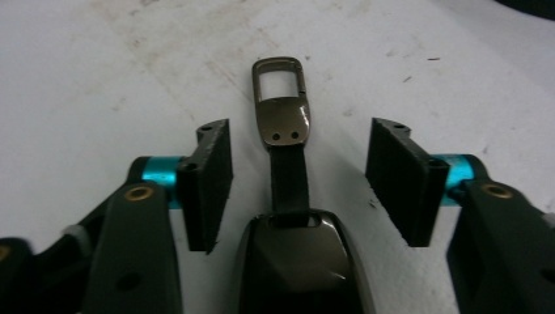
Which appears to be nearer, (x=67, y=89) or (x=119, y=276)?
(x=119, y=276)

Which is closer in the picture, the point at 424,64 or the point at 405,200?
the point at 405,200

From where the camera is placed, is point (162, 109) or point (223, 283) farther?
point (162, 109)

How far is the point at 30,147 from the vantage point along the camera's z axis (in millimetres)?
108

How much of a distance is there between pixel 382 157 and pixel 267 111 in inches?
1.76

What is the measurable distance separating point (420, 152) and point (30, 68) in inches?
6.11

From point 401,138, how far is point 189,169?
55 mm

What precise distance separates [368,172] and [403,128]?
0.075 ft

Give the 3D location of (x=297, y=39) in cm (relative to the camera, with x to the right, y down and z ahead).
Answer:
(1.0, -5.4, 13.0)

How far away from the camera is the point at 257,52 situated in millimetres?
127

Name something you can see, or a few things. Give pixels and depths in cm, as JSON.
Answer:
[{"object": "bronze-toned metal clasp", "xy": [279, 94], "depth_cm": 11.9}, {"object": "key fob", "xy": [296, 258], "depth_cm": 7.6}]

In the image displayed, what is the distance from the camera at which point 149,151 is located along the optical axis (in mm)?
108

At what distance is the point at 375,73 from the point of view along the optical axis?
0.406ft

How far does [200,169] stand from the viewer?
6.3cm

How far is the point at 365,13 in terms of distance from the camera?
0.450 feet

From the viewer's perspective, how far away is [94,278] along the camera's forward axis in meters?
0.04

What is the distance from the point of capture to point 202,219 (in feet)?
0.22

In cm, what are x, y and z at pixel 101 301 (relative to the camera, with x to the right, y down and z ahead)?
(-2.5, 2.0, 4.0)
